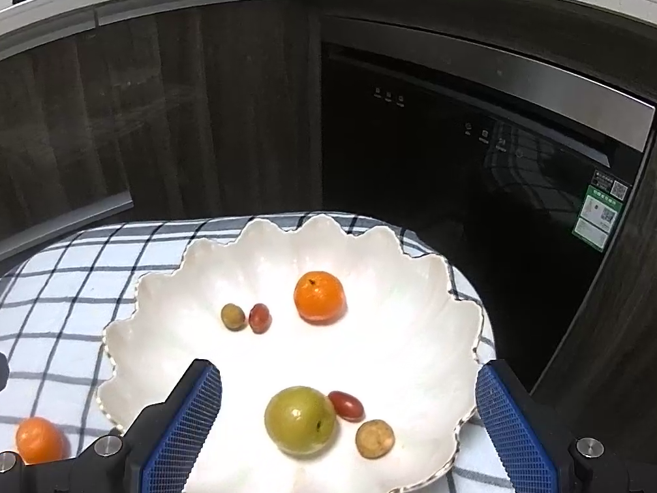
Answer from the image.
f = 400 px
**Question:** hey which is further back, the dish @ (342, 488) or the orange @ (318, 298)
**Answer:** The orange.

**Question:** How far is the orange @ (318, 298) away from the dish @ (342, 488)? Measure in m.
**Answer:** Approx. 0.165 m.

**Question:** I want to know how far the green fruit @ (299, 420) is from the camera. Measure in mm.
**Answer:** Approx. 239 mm.

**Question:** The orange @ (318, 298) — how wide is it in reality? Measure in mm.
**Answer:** Approx. 46 mm.

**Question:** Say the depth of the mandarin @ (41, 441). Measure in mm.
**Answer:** Approx. 216 mm.

